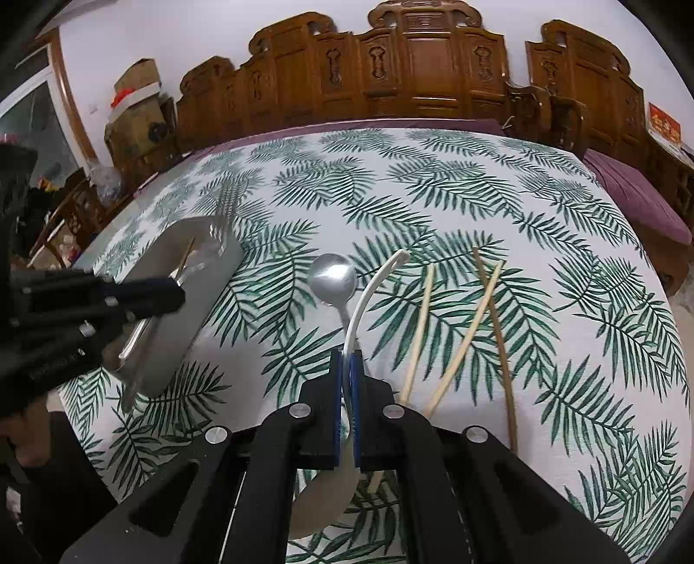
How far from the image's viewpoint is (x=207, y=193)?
0.49 m

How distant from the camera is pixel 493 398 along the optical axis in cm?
15.2

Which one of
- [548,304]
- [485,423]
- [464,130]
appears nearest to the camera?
[485,423]

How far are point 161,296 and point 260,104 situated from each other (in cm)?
156.4

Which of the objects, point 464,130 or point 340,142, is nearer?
point 340,142

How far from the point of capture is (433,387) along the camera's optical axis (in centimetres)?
16.8

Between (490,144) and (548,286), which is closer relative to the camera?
(548,286)

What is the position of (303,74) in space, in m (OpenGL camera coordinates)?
(-0.216, 1.123, -1.027)

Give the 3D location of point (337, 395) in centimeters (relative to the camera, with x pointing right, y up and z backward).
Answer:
(-0.3, -3.6, -8.9)

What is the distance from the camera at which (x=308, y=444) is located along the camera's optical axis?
68 mm

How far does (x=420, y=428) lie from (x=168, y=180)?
3.295 ft

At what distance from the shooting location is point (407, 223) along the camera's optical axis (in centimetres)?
28.8

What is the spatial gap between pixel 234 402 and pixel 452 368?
0.17 metres

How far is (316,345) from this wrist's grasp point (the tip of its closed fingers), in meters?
0.08

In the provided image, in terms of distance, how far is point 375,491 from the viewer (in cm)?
12.8

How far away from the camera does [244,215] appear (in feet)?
1.23

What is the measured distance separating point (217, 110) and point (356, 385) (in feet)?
6.23

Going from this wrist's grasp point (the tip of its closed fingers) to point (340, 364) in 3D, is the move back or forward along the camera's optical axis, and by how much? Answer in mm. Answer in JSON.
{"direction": "back", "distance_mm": 20}

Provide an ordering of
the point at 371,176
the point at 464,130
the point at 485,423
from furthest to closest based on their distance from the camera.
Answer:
1. the point at 464,130
2. the point at 371,176
3. the point at 485,423

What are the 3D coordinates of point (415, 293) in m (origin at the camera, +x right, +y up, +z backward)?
(0.060, 0.000, -0.223)

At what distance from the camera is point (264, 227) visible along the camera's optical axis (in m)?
0.34

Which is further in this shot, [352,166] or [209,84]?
[209,84]

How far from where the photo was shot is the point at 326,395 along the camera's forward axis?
0.09 m

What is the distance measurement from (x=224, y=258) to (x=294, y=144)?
1.517ft

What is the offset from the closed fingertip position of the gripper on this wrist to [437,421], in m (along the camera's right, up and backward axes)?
(0.058, -0.047, -0.023)

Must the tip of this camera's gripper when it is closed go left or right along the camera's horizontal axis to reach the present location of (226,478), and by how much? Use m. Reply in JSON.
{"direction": "left", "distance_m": 0.034}

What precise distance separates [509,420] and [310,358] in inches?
6.04
